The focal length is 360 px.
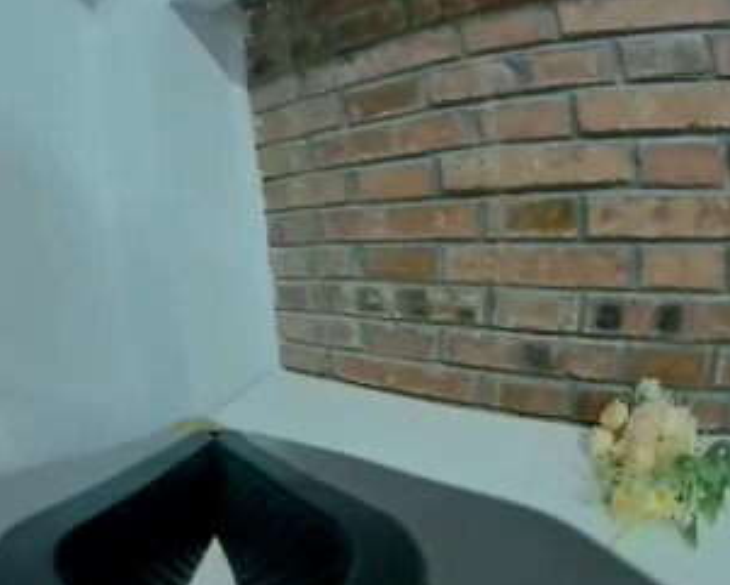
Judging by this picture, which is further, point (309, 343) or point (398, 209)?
point (309, 343)

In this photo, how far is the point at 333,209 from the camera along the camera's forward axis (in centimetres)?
57.2

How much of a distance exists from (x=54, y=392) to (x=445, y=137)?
26.90 inches

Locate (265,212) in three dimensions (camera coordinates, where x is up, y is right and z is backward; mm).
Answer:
(142, -170, -621)

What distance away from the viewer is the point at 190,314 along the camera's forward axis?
0.507 metres

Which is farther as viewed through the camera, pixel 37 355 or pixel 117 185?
pixel 117 185

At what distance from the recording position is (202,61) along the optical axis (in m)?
0.486

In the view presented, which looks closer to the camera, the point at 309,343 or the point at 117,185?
the point at 117,185

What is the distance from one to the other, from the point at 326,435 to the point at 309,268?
0.266m

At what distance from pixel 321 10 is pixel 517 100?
32.1cm

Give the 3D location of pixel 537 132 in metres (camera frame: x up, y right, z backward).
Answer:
(0.186, 0.220, -0.442)

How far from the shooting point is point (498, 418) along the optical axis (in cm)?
53.2

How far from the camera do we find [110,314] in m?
0.499

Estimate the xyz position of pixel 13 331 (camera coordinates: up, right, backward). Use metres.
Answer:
(-0.069, -0.480, -0.356)

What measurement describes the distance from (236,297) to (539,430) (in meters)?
0.488

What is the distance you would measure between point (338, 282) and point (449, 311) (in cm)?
17.6

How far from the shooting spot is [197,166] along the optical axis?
497 millimetres

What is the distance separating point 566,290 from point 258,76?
0.569 metres

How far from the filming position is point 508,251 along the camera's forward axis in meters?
0.493

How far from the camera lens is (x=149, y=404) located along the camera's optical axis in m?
0.564

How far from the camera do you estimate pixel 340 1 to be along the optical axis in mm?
473
